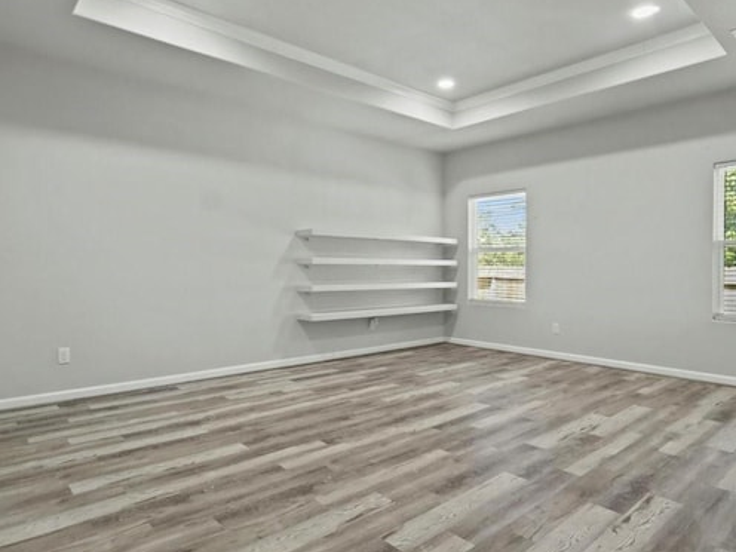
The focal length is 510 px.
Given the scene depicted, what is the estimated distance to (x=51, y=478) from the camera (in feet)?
8.27

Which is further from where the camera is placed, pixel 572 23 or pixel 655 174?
pixel 655 174

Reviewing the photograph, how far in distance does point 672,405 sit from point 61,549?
3857 mm

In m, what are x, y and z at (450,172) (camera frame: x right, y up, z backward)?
(1.11, 1.39, -6.90)

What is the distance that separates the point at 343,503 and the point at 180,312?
2.89 m

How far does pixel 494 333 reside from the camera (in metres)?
6.35

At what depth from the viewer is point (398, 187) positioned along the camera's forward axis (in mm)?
6418

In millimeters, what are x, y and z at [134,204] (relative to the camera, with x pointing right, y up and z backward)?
(-1947, 598, -4331)

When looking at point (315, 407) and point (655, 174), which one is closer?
point (315, 407)

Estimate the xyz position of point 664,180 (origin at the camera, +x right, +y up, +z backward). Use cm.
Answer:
(282, 91, -483)

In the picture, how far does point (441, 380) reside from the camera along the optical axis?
4.62 m

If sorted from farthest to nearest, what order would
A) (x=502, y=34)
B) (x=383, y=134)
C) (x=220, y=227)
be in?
(x=383, y=134)
(x=220, y=227)
(x=502, y=34)

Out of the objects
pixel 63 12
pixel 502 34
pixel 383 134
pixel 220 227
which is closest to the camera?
pixel 63 12

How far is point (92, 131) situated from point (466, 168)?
14.1 feet

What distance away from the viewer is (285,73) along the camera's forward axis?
4.28 m

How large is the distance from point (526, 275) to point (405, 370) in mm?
1988

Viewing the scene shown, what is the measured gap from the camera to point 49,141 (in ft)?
12.9

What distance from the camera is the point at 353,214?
19.5 ft

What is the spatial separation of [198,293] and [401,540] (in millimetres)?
3334

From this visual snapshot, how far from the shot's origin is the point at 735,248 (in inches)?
175

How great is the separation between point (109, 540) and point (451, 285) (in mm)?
5106

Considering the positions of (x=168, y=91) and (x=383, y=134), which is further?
(x=383, y=134)

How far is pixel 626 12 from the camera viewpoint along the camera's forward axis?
3.65m
